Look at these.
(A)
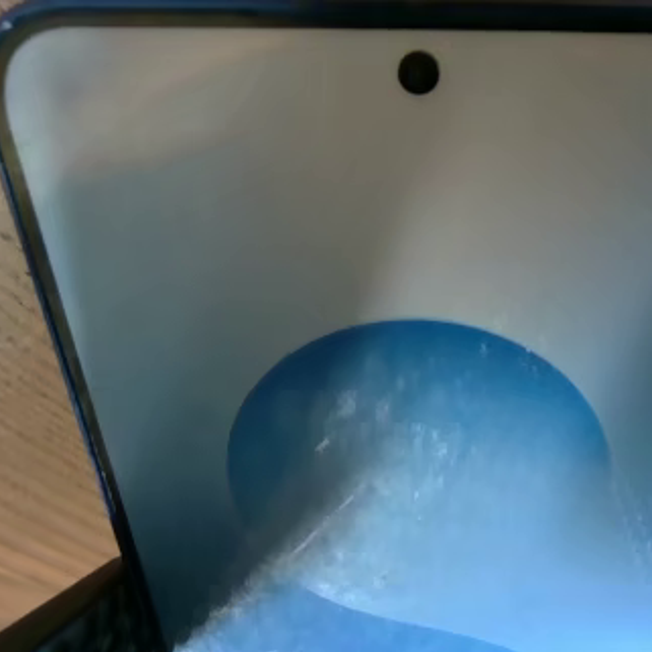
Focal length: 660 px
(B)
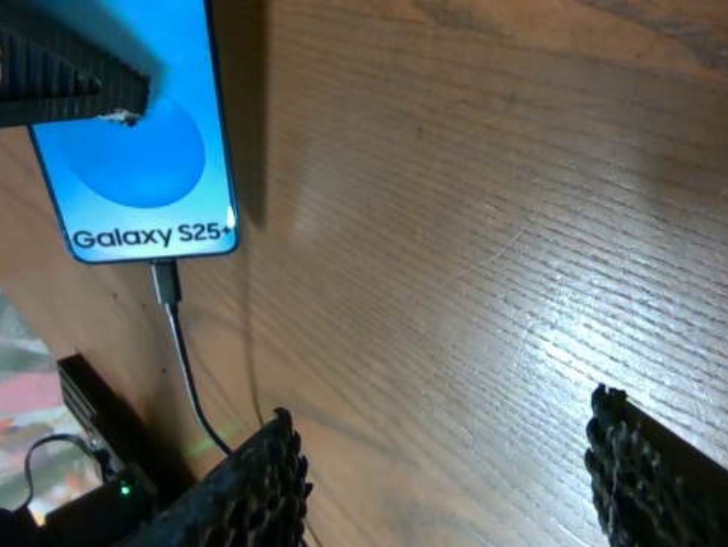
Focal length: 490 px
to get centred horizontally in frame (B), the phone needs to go right.
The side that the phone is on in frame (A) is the right.
